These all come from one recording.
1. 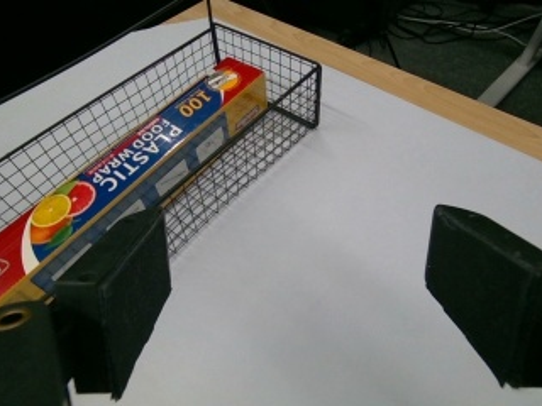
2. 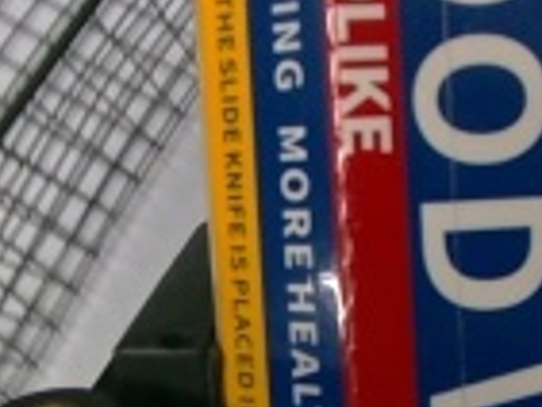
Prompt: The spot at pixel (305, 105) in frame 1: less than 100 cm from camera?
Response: Yes.

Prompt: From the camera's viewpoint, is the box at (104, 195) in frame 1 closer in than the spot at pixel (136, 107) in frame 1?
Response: Yes.

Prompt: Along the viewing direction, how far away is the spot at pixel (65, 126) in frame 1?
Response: Its depth is about 42.9 cm.

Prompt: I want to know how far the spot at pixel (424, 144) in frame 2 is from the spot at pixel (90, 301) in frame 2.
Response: They're about 23.2 cm apart.

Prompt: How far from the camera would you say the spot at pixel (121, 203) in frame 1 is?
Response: Its depth is about 29.4 cm.

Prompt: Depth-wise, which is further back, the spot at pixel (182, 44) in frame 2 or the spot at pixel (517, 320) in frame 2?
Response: The spot at pixel (182, 44) in frame 2 is farther.

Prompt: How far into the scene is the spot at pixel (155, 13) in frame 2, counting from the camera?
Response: That's 30.8 cm.

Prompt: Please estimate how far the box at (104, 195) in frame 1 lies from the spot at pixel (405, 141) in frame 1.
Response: Best guess: 29.7 cm.

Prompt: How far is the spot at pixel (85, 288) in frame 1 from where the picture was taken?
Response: Close to 6.0 cm.

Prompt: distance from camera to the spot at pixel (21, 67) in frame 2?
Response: About 31.7 cm.

